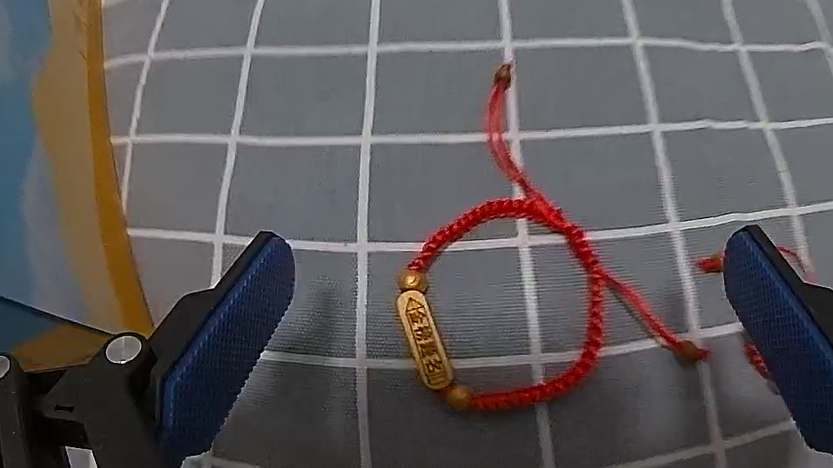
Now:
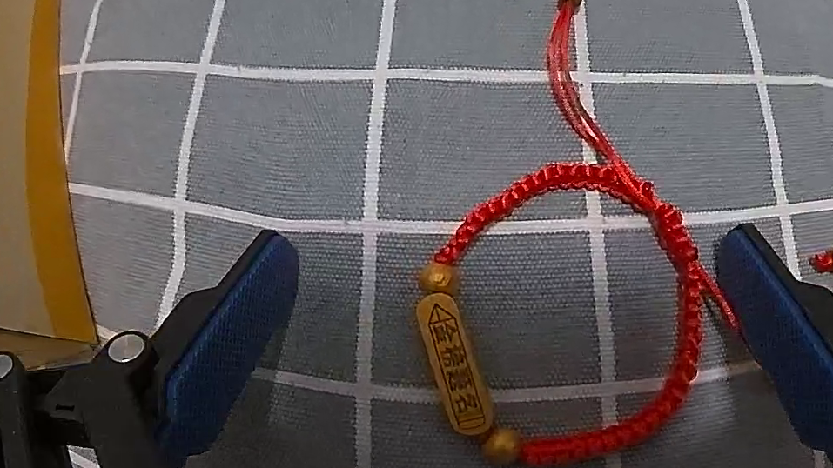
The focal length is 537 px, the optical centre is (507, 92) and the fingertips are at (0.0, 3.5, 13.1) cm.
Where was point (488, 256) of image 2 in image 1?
[446, 265]
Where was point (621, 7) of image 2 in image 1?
[544, 79]
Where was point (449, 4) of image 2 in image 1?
[414, 85]
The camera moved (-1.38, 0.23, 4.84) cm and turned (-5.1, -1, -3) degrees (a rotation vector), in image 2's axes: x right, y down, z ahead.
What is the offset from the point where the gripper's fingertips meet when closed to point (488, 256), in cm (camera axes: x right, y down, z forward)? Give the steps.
In image 1: (446, 265)
Lens distortion: too large to triangulate
Depth by eye ≈ 11.0 cm
Right of the camera = (x - centre x) * depth / focal length = (488 - 507) * 11.0 / 537 = -0.4 cm
Down from the camera = (y - centre y) * depth / focal length = (256 - 92) * 11.0 / 537 = 3.4 cm
Offset = (right, down, depth) - fingertips = (-0.4, 3.4, 11.0) - (0.0, 3.5, 13.1) = (-0.4, -0.1, -2.1) cm
Between the fingers? yes
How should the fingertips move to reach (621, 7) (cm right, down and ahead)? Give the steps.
In image 1: (544, 79)
Lens distortion: small
With the camera's turn undone = (544, 79) rotated by (5.1, 1, 3) degrees = (556, 33)
Disparity in x = 556 - 621 = -65 px
Pixels from centre = 556 - 507 = 49 px
Depth = (focal length * move right - pixels from centre * move ahead) / disparity = (537 * (-1.38) - 49 * 4.84) / (-65) = (-741.06 - 237.16) / (-65) = -978.22 / (-65) = 15.0 cm
Right of the camera = (x - centre x) * depth / focal length = (621 - 507) * 15.0 / 537 = 3.2 cm
Down from the camera = (y - centre y) * depth / focal length = (7 - 92) * 15.0 / 537 = -2.4 cm
Offset = (right, down, depth) - fingertips = (3.2, -2.4, 15.0) - (0.0, 3.5, 13.1) = (3.2, -5.9, 1.9) cm
Between the fingers? no
